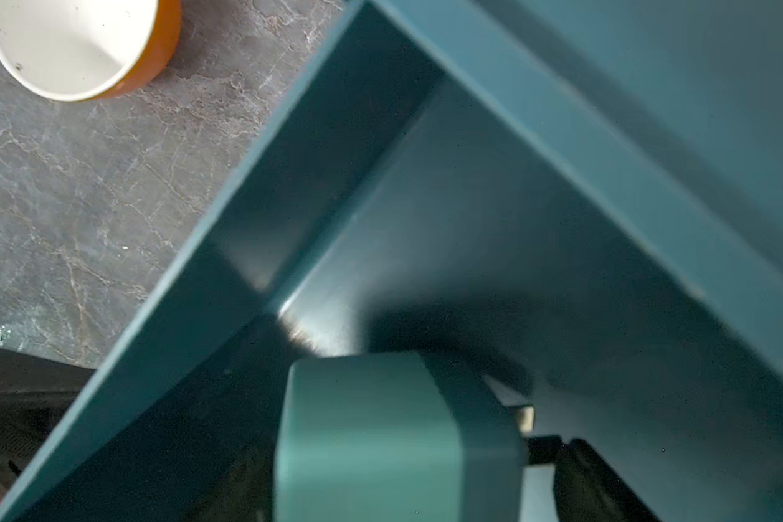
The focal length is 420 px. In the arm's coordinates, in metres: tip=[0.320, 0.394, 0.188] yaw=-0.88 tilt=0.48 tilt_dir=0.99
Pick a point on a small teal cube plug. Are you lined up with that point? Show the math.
Small teal cube plug: at (380, 459)
Spot straight below the gripper: (418, 460)
Error right in the picture ≈ -0.003 m
Error up in the picture ≈ 0.014 m
Picture right, in the arm's axes = (cos(yaw), sin(yaw)) = (cos(-0.88), sin(-0.88)) = (0.637, -0.771)
Picture up, in the arm's axes = (-sin(yaw), cos(yaw)) = (0.771, 0.637)
Move = error right × picture right + error up × picture up = -0.003 × (0.637, -0.771) + 0.014 × (0.771, 0.637) = (0.009, 0.011) m
New position = tip + move = (0.320, 0.394) + (0.009, 0.011) = (0.329, 0.405) m
Length of the move = √(0.009² + 0.011²) = 0.014 m
Lined up (within 0.02 m)? 0.014 < 0.02, so yes
